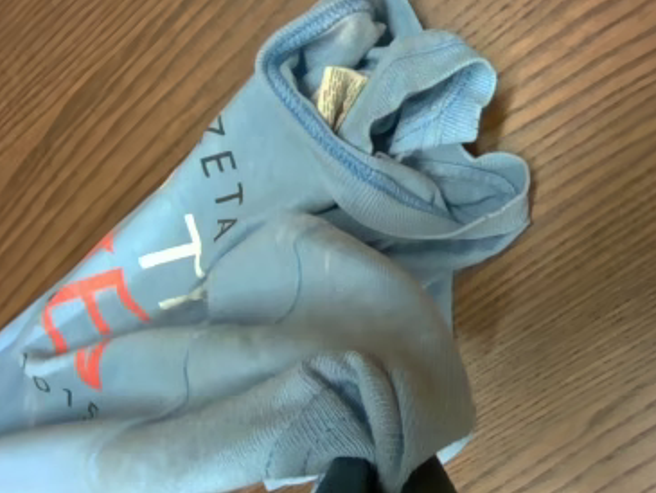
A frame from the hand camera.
Comparing the spot at (306,51) with the spot at (60,403), the object at greater depth is the spot at (60,403).
Of the pair the spot at (151,17) and the spot at (558,141), the one farther out is the spot at (151,17).
Along the camera's viewing axis, the spot at (157,355) is 30.6 centimeters out.
Going straight from the spot at (169,146) to the spot at (151,17) covers 6.5 centimeters.
Seen from the camera, the spot at (169,146) lies at a depth of 31.4 centimeters.
